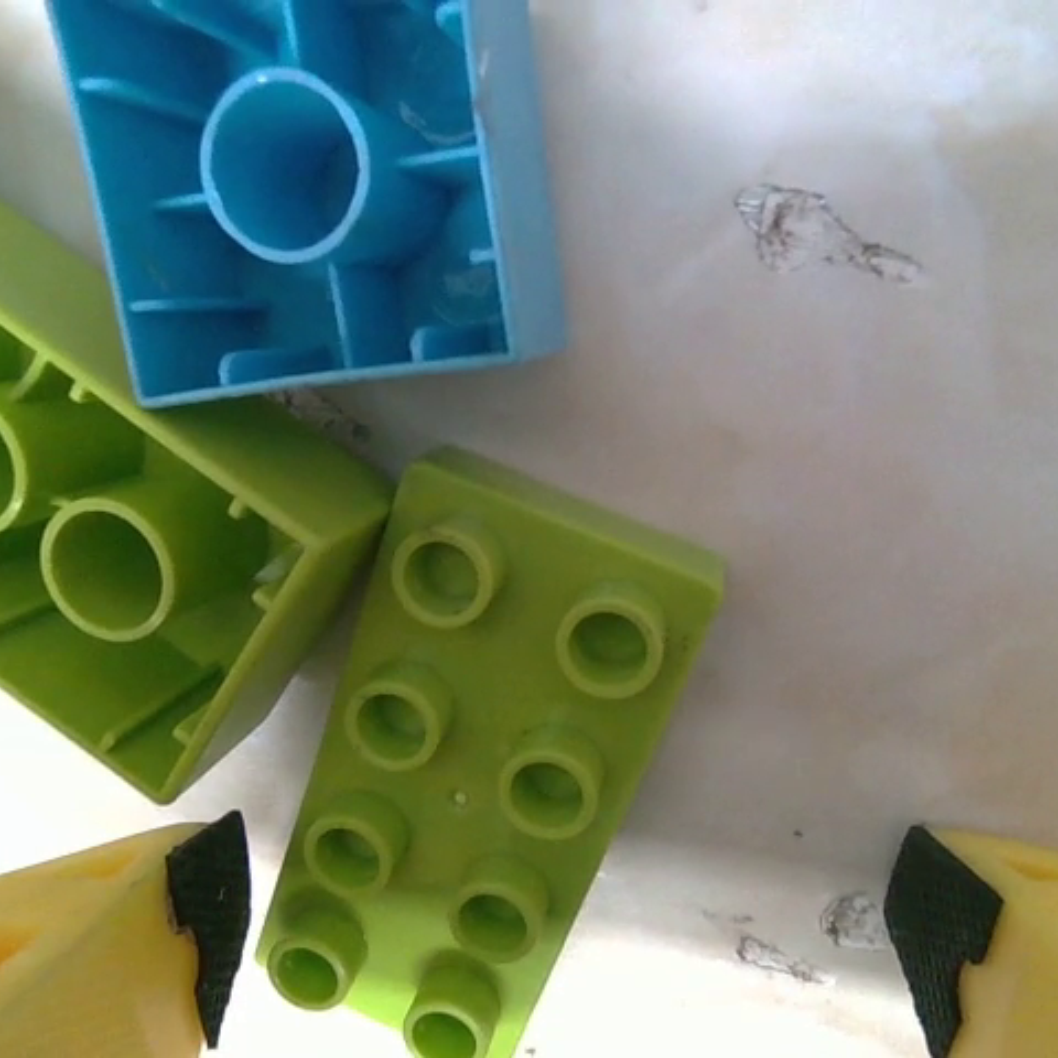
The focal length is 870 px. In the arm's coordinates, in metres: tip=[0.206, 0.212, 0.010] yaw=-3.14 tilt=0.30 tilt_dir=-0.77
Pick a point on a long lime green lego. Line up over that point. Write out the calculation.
Long lime green lego: at (532, 629)
Spot straight below the gripper: (570, 865)
Offset right in the picture ≈ -0.002 m
Offset up in the picture ≈ 0.029 m
Picture right, in the arm's axes = (cos(yaw), sin(yaw)) = (cos(-3.14), sin(-3.14)) = (-1.000, -0.002)
Picture up, in the arm's axes = (-sin(yaw), cos(yaw)) = (0.002, -1.000)
Move = offset right × picture right + offset up × picture up = -0.002 × (-1.000, -0.002) + 0.029 × (0.002, -1.000) = (0.002, -0.029) m
New position = tip + move = (0.206, 0.212) + (0.002, -0.029) = (0.208, 0.183) m
Length of the move = √(0.002² + (-0.029)²) = 0.029 m
Lined up to begin with (within 0.02 m)? 0.029 ≥ 0.02, so no
